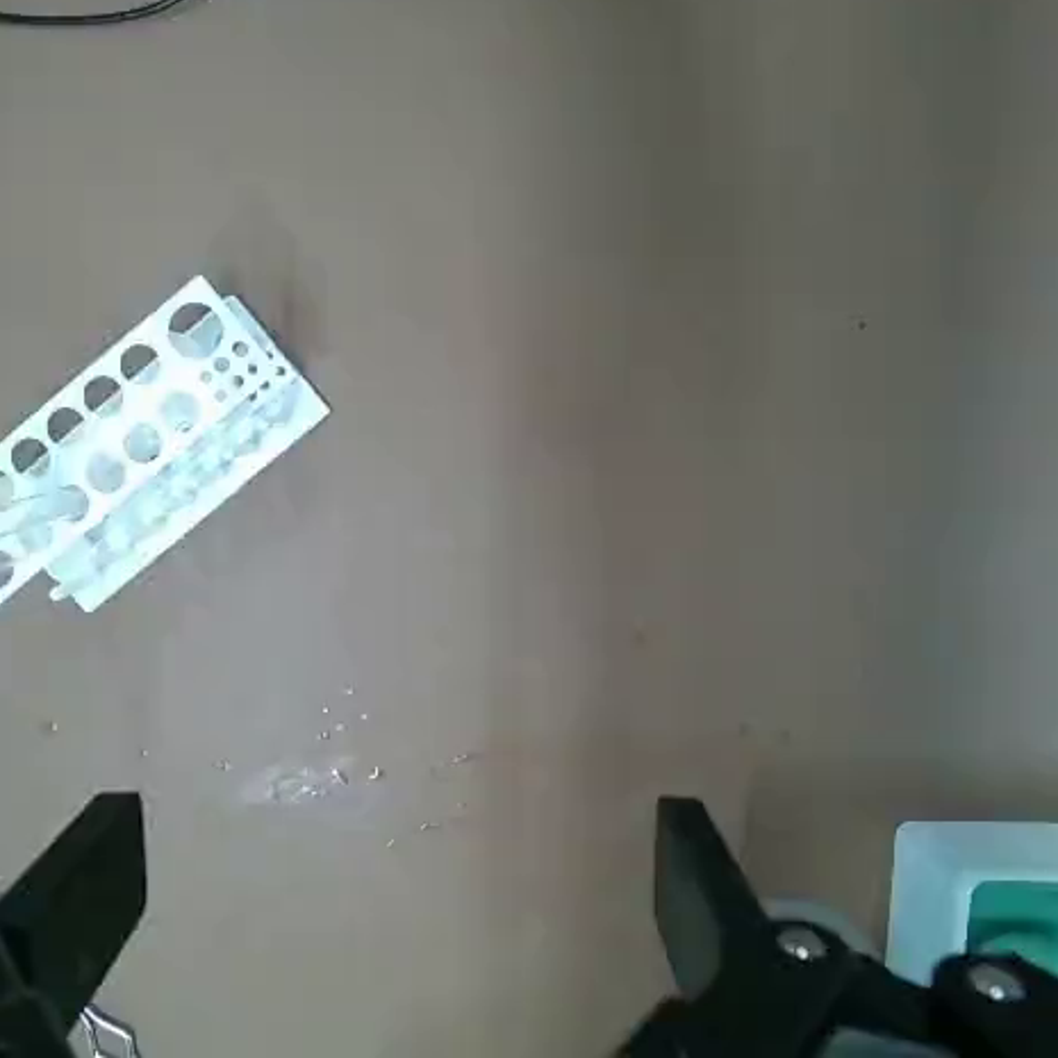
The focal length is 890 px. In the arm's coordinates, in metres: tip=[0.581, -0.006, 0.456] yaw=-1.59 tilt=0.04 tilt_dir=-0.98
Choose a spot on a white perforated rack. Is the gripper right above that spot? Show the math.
White perforated rack: at (183, 410)
Going straight down, the gripper lands at: (430, 528)
Offset right in the image: about -0.139 m
Offset up in the image: about 0.080 m
Image right, in the arm's axes = (cos(yaw), sin(yaw)) = (cos(-1.59), sin(-1.59)) = (-0.019, -1.000)
Image up, in the arm's axes = (-sin(yaw), cos(yaw)) = (1.000, -0.019)
Move = offset right * image right + offset up * image up = -0.139 * (-0.019, -1.000) + 0.080 * (1.000, -0.019) = (0.083, 0.137) m
Goal = tip + move = (0.581, -0.006) + (0.083, 0.137) = (0.664, 0.131) m
Distance to move = sqrt(0.083^2 + 0.137^2) = 0.160 m
Lined up (within 0.02 m)? 0.160 >= 0.02, so no
